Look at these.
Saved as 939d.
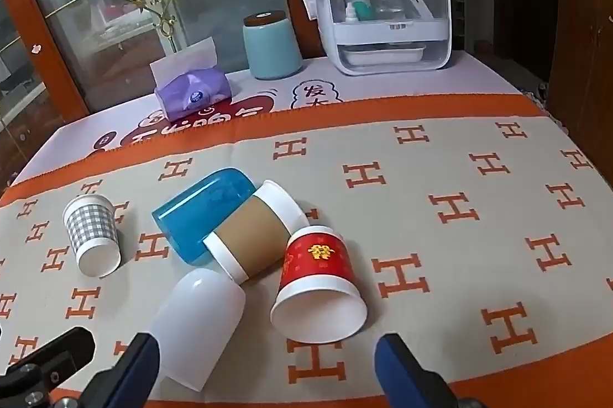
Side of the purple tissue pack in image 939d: left.
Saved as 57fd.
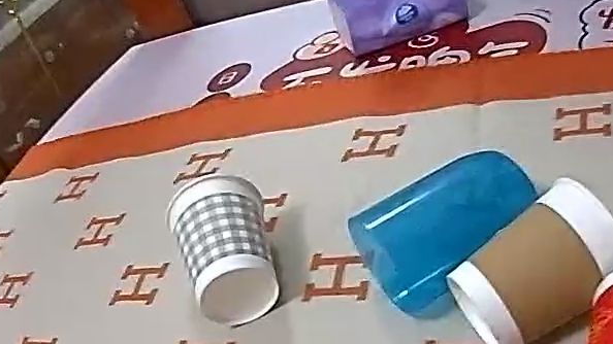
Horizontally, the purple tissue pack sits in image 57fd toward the right.
